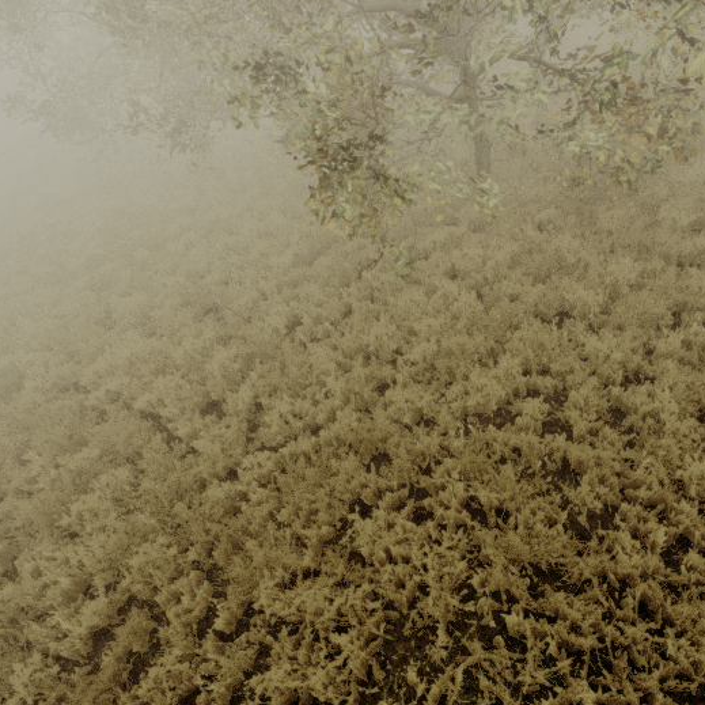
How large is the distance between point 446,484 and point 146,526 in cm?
375

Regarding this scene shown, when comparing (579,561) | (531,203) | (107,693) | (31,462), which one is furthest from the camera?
(531,203)

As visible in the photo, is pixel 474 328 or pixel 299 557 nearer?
pixel 299 557

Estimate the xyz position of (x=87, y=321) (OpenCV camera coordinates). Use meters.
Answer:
(-5.92, -0.73, 10.29)

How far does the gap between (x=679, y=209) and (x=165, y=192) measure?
1432 cm

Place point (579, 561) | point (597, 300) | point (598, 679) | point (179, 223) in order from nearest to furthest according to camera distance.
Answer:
point (598, 679)
point (579, 561)
point (597, 300)
point (179, 223)

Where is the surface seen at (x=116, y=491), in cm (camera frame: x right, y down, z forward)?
(-343, 202, 675)

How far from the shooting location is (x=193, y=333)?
8789 mm

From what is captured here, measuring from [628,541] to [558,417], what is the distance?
172 cm

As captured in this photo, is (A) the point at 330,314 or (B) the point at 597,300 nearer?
(B) the point at 597,300

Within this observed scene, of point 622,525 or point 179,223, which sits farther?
point 179,223

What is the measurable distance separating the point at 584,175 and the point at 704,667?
20.8 ft

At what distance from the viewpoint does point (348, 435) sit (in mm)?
5591

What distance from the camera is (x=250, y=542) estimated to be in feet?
16.2

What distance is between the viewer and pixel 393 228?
926 centimetres

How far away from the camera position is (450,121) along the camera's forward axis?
21.7 feet

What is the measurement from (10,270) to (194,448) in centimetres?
1175

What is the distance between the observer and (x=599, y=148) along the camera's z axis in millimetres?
6276

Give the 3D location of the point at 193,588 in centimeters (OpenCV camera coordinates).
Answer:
(-178, 268, 522)

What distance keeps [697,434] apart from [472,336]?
307cm

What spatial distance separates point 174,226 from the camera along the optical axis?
12.3m

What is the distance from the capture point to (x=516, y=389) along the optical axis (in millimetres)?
5901

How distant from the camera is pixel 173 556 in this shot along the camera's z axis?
5760 mm
